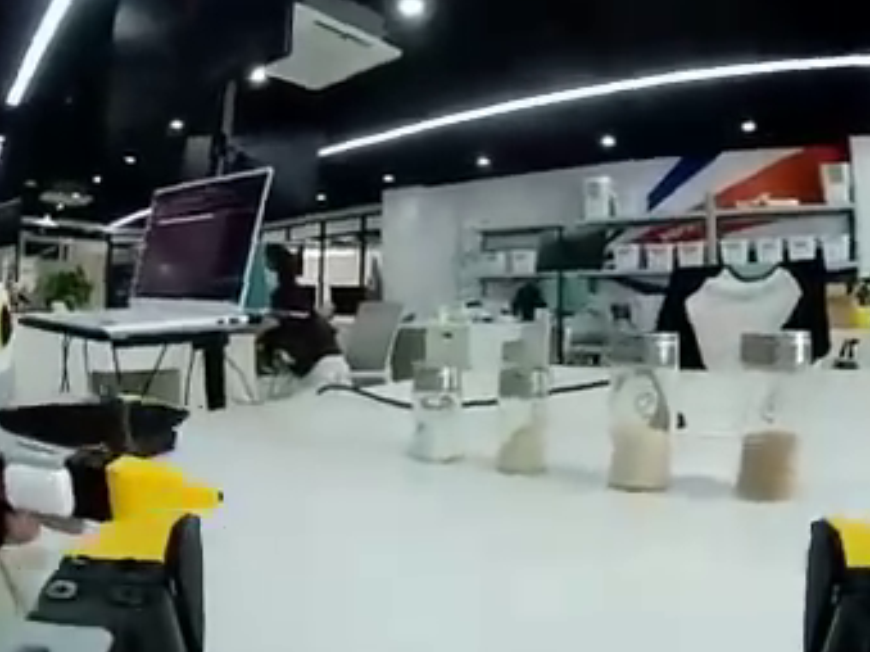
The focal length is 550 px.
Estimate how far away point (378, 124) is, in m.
5.168
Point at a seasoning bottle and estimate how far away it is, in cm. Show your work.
Location: (640, 358)
Endpoints: (609, 413), (676, 413)
Apparent size = 676 - 609 = 67 px
Real size ≈ 5.1 cm
Depth = focal length · real size / apparent size = 550 · 5.1 / 67 = 41.9 cm
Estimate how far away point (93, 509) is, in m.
0.165
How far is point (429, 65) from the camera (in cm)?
420.6
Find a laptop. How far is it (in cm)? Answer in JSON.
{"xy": [198, 245], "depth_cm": 83.0}
